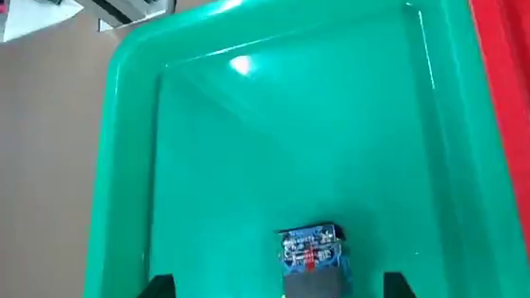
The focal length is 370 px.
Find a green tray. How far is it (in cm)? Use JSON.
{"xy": [322, 94], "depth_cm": 25.2}
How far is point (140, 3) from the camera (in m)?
0.312
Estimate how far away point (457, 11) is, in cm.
20.7
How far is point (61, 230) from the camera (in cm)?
30.0
